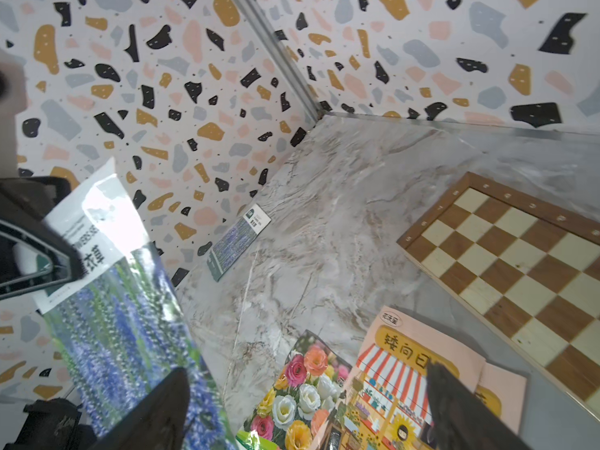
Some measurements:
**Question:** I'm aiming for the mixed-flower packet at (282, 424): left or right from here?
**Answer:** Left

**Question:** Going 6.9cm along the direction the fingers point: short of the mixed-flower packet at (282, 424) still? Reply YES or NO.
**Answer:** YES

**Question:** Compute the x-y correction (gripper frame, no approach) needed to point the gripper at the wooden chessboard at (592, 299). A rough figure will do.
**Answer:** 21cm to the right, then 5cm down

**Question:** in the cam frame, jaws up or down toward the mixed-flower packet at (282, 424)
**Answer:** Down

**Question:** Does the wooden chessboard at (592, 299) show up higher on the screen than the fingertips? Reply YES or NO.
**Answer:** YES

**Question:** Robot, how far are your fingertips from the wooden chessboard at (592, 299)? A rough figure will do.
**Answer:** Approx. 24cm

